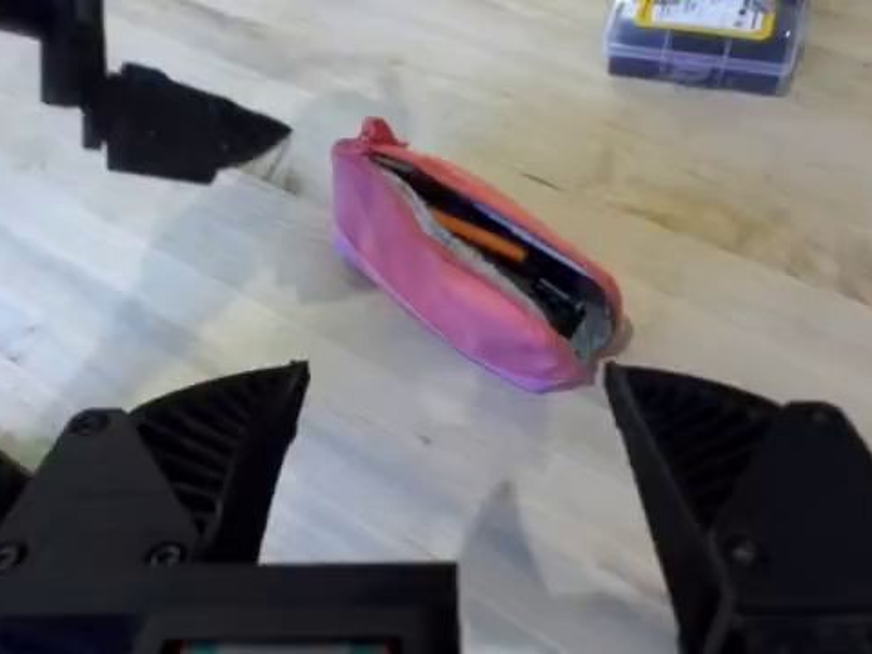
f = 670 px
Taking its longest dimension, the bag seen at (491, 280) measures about 0.216 m.
